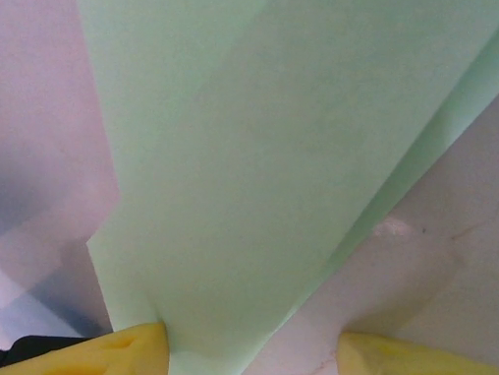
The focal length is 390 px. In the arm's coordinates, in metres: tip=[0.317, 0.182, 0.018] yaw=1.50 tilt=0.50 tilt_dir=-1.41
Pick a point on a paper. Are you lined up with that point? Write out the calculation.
Paper: pixel (267, 97)
Spot straight below the gripper: (263, 334)
Offset right in the image ≈ 0.000 m
Offset up in the image ≈ 0.059 m
Image right, in the arm's axes = (cos(yaw), sin(yaw)) = (cos(1.50), sin(1.50)) = (0.071, 0.997)
Image up, in the arm's axes = (-sin(yaw), cos(yaw)) = (-0.997, 0.071)
Move = offset right × image right + offset up × image up = 0.000 × (0.071, 0.997) + 0.059 × (-0.997, 0.071) = (-0.059, 0.004) m
Goal = tip + move = (0.317, 0.182) + (-0.059, 0.004) = (0.258, 0.186) m
Length of the move = √((-0.059)² + 0.004²) = 0.059 m
Lined up (within 0.02 m)? 0.059 ≥ 0.02, so no
